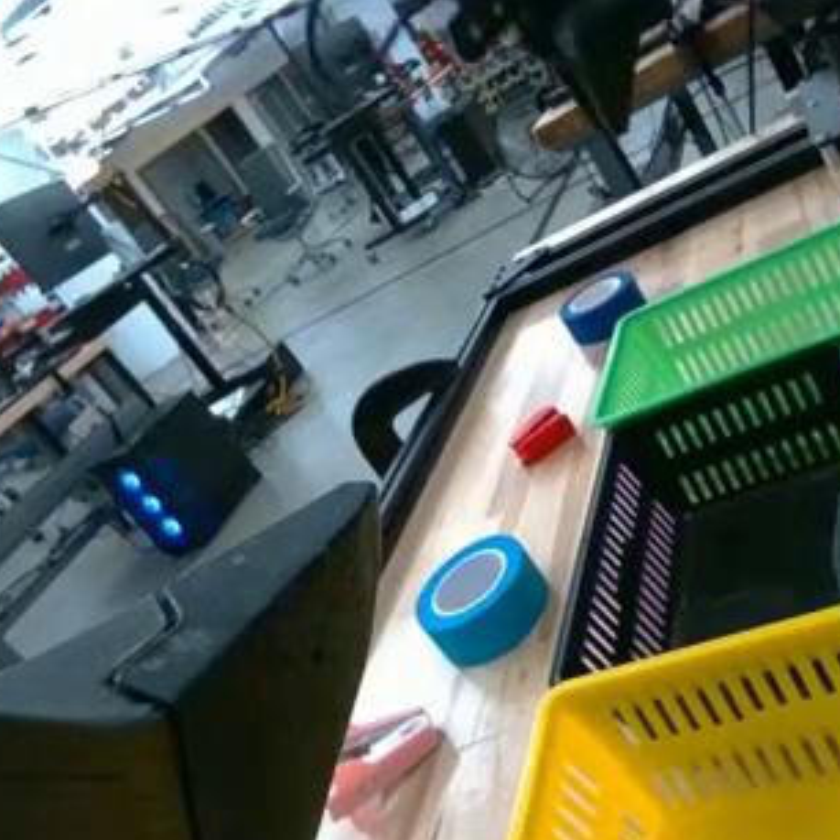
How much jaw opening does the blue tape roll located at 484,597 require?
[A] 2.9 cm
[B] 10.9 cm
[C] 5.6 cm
[C]
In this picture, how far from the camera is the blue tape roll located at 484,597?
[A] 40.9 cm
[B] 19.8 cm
[A]
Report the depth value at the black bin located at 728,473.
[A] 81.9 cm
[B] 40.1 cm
[B]
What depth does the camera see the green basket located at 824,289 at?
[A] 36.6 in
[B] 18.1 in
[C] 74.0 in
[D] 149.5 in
[B]
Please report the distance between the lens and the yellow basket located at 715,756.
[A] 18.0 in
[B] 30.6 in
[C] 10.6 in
[C]
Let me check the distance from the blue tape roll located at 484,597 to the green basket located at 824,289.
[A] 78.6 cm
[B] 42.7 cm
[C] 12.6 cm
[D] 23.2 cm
[D]
